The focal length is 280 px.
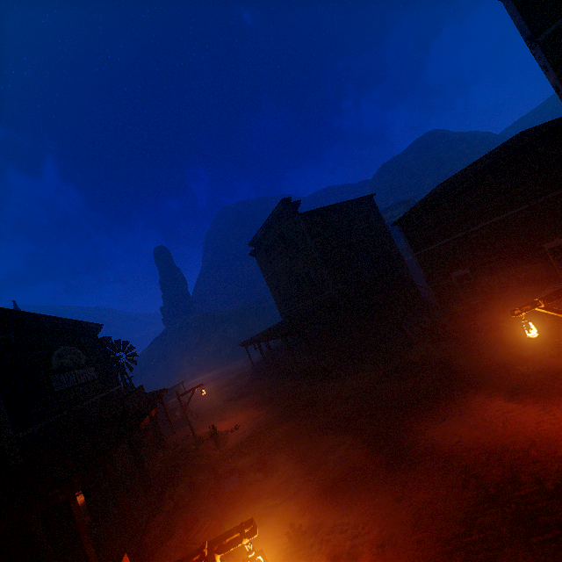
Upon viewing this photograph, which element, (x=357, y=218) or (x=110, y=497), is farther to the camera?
(x=357, y=218)

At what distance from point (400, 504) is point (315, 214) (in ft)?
59.8

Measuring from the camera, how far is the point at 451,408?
30.4ft

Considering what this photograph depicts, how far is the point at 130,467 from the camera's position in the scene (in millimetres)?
13102

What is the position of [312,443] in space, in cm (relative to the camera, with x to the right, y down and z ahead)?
(122, 639, 1103)

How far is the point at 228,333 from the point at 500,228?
5545 cm

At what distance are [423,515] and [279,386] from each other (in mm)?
15940

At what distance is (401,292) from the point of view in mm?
17859

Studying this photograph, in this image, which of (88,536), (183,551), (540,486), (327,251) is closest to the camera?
(540,486)

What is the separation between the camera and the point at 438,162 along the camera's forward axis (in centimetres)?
7681

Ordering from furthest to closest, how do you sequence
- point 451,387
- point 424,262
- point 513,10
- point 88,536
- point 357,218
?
point 357,218, point 424,262, point 451,387, point 513,10, point 88,536

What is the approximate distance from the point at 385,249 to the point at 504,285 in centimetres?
1117

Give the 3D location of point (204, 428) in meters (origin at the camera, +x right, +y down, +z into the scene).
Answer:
(-5.30, 10.21, 19.39)

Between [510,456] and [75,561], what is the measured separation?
11.7m

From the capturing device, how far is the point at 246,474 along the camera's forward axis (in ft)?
35.4

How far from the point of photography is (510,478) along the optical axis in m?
6.01

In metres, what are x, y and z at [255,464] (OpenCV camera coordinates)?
(-1.05, 7.46, 11.39)

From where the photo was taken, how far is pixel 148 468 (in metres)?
13.3

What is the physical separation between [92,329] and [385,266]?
68.1 ft

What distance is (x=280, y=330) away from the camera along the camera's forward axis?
72.3 feet

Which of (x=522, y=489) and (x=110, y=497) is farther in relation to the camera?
(x=110, y=497)

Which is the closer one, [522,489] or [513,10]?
[522,489]

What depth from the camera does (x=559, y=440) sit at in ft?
20.9
